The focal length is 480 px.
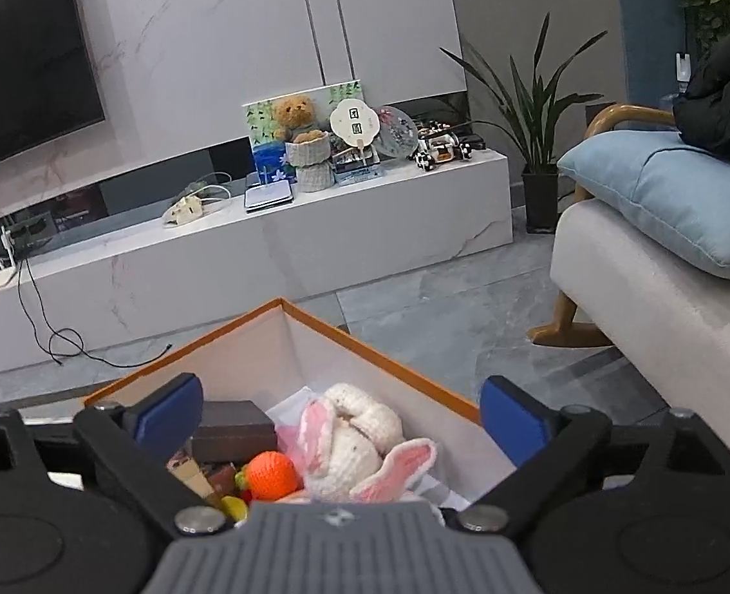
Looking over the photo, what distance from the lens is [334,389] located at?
0.360 meters

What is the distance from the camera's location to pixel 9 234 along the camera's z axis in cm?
139.9

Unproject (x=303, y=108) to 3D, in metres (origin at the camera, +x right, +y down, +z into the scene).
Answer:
(-0.189, -0.584, 1.413)

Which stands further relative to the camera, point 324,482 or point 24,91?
point 24,91

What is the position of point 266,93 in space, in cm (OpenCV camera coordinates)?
(-31.9, -65.8, 145.0)

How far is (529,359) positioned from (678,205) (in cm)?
66.0

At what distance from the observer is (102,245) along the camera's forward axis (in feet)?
4.680

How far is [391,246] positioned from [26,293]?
1.217 meters

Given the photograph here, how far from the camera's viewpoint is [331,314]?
1.427 meters

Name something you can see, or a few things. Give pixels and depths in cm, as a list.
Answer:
- armchair [692,296]: 51.1 cm
- white TV bench [197,270]: 140.3 cm
- rabbit [358,442]: 30.4 cm
- potted plant [537,133]: 148.3 cm

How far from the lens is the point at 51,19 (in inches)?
41.98

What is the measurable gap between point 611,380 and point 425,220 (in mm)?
768

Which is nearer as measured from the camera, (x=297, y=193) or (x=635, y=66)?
(x=297, y=193)

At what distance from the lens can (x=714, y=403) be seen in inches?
18.16

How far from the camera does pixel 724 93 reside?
50.1 cm

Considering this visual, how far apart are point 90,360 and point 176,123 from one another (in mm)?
838

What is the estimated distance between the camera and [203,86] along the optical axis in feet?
4.563

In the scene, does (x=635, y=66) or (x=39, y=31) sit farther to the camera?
(x=635, y=66)
